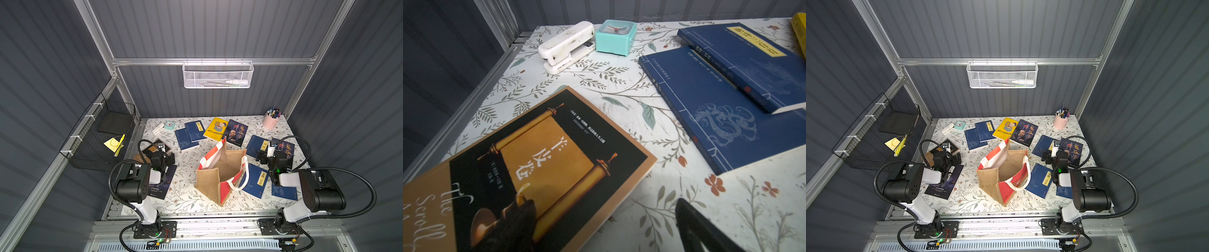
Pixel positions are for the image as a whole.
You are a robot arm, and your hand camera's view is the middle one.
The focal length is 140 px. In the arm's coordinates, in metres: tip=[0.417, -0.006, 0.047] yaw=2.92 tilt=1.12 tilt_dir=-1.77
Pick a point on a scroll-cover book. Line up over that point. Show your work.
Scroll-cover book: at (542, 165)
Where the gripper would land: (605, 208)
Gap right in the image ≈ -0.055 m
Gap up in the image ≈ 0.033 m
Image right, in the arm's axes = (cos(yaw), sin(yaw)) = (cos(2.92), sin(2.92)) = (-0.976, 0.220)
Image up, in the arm's axes = (-sin(yaw), cos(yaw)) = (-0.220, -0.976)
Move = gap right × image right + gap up × image up = -0.055 × (-0.976, 0.220) + 0.033 × (-0.220, -0.976) = (0.046, -0.044) m
Goal = tip + move = (0.417, -0.006) + (0.046, -0.044) = (0.463, -0.050) m
Length of the move = √(0.046² + (-0.044)²) = 0.064 m
Lined up before the move (within 0.02 m)? 0.064 ≥ 0.02, so no
